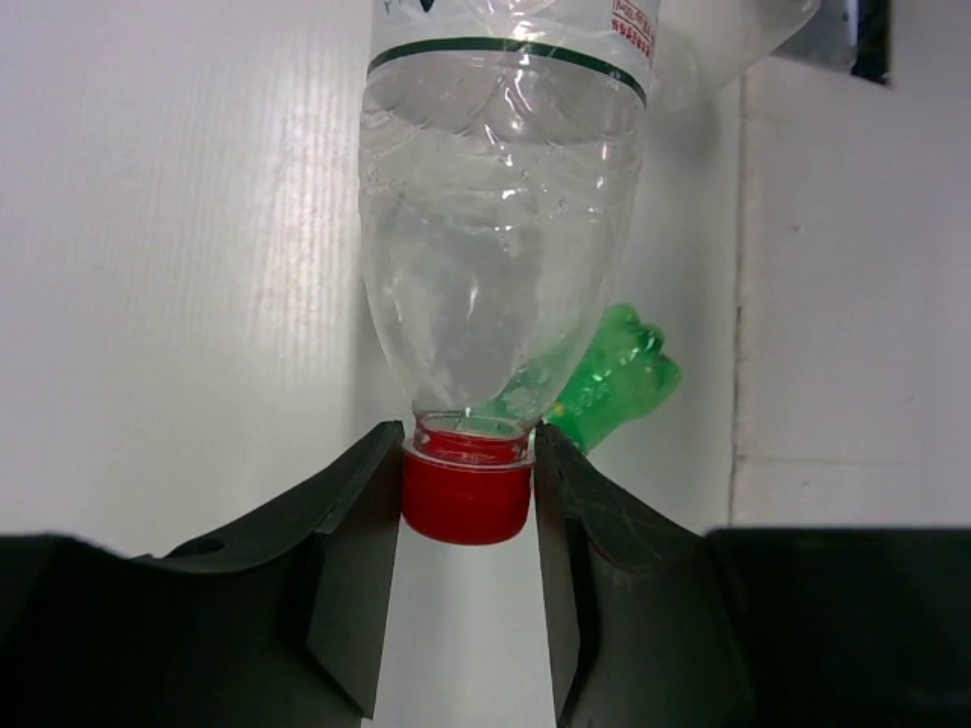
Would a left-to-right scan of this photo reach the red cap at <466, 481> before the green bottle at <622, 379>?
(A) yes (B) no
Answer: A
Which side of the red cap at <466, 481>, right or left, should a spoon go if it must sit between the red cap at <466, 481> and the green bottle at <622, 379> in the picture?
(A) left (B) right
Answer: B
